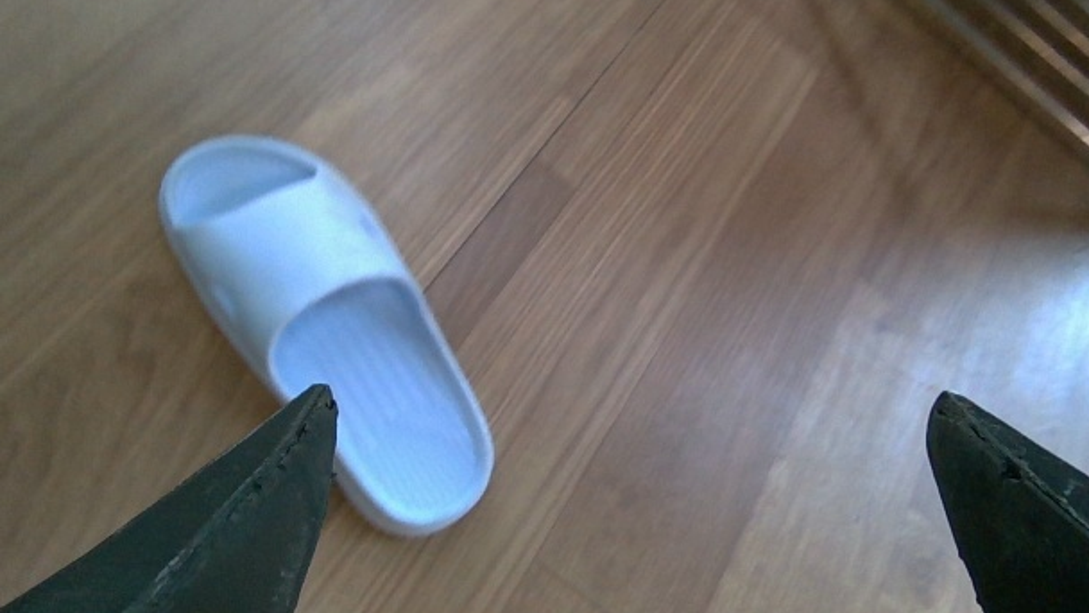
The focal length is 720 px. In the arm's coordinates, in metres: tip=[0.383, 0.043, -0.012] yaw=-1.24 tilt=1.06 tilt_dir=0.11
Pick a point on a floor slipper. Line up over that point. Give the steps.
Floor slipper: at (332, 321)
Spot straight below the gripper: (346, 565)
Error right in the picture ≈ -0.029 m
Error up in the picture ≈ 0.119 m
Picture right, in the arm's axes = (cos(yaw), sin(yaw)) = (cos(-1.24), sin(-1.24)) = (0.325, -0.946)
Picture up, in the arm's axes = (-sin(yaw), cos(yaw)) = (0.946, 0.325)
Move = error right × picture right + error up × picture up = -0.029 × (0.325, -0.946) + 0.119 × (0.946, 0.325) = (0.103, 0.066) m
New position = tip + move = (0.383, 0.043) + (0.103, 0.066) = (0.486, 0.109) m
Distance to move = √(0.103² + 0.066²) = 0.122 m
Already lined up (within 0.02 m)? 0.122 ≥ 0.02, so no
